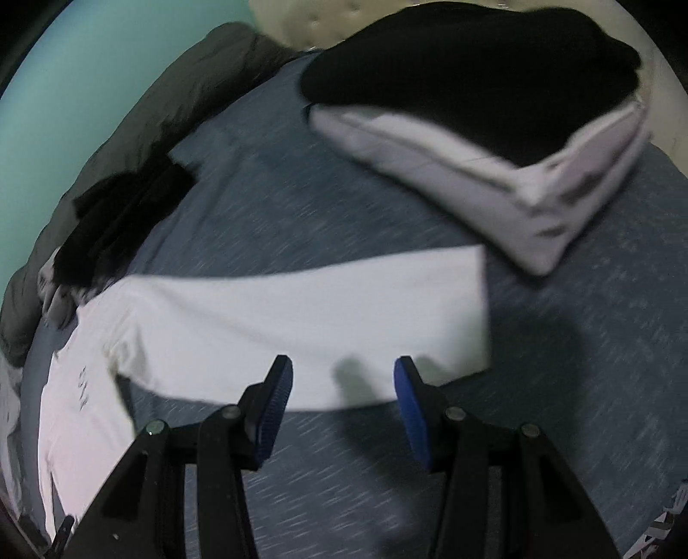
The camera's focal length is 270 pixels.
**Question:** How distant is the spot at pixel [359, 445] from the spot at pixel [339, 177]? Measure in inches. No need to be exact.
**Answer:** Around 10 inches, point to point.

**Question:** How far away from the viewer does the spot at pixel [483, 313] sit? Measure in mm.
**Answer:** I'd estimate 147 millimetres.

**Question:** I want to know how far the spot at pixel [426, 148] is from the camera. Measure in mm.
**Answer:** It's about 137 millimetres away.

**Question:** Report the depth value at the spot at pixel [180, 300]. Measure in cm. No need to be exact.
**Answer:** It's 26 centimetres away.

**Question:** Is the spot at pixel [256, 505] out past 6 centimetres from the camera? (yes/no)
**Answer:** yes

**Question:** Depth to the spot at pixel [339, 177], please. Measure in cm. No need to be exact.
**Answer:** Its depth is about 26 centimetres.

